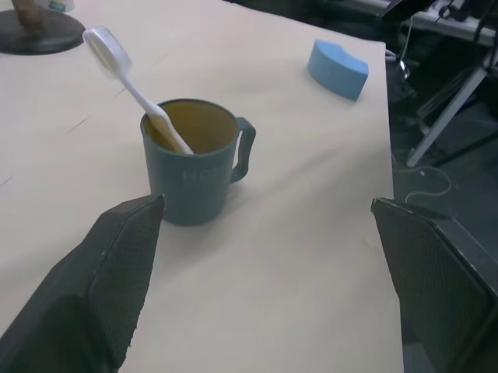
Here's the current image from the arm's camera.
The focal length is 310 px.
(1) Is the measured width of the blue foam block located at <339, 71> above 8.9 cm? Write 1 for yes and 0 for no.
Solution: 0
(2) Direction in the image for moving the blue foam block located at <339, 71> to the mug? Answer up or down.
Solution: down
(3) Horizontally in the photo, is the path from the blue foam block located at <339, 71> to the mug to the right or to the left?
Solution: left
